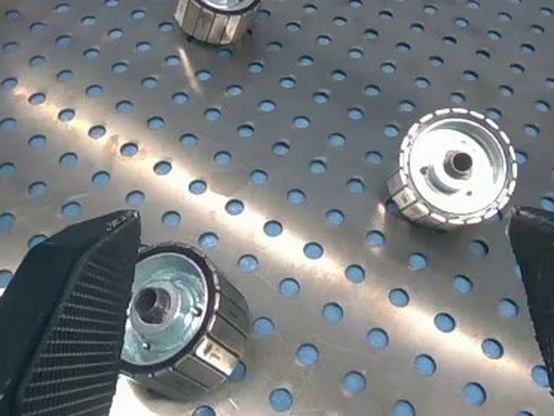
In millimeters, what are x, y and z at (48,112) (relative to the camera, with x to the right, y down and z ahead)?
(-94, -39, 234)

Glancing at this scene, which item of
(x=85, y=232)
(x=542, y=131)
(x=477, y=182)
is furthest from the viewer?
(x=542, y=131)

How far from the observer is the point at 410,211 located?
0.709 feet

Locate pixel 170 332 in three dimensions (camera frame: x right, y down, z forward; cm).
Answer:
(-3.0, 3.4, 16.3)

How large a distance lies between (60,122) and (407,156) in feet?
0.449

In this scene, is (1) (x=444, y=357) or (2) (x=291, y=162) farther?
(2) (x=291, y=162)

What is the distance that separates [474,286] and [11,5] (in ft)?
0.772

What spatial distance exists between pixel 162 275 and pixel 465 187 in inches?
4.35

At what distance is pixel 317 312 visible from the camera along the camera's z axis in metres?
0.201

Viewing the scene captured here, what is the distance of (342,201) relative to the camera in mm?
225

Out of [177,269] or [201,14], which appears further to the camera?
[201,14]

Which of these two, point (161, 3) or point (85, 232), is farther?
point (161, 3)

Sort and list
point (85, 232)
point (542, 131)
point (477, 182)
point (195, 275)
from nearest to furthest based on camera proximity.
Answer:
point (85, 232)
point (195, 275)
point (477, 182)
point (542, 131)

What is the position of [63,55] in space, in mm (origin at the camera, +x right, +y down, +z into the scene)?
(-94, -67, 250)

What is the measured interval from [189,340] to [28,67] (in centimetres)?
15.3

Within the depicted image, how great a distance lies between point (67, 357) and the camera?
0.071 m

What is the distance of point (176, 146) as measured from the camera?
0.231m

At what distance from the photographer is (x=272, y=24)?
273 millimetres

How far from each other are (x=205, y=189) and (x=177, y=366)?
0.081m

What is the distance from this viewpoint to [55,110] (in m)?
0.234

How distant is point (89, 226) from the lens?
93mm

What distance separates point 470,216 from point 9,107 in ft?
0.602

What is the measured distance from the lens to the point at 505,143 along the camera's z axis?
211 millimetres
